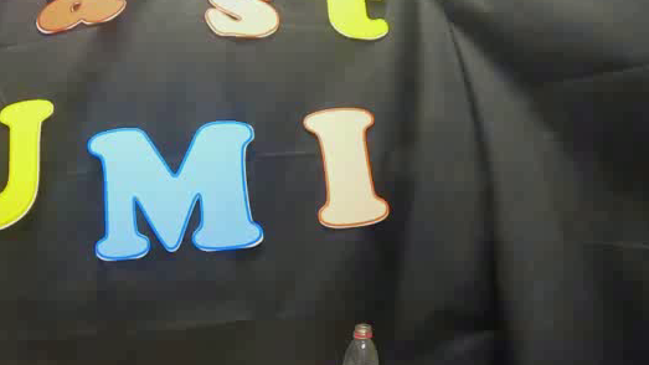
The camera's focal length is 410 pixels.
In this image, the depth of the point at (215, 354) is roughly 763 millimetres.
Of the point at (566, 346) and the point at (356, 101), the camera is closer to the point at (566, 346).
The distance separating the point at (219, 257) and the point at (524, 73) is roughly 851 millimetres.
Looking through the camera, the point at (63, 242) is about 678 millimetres away.
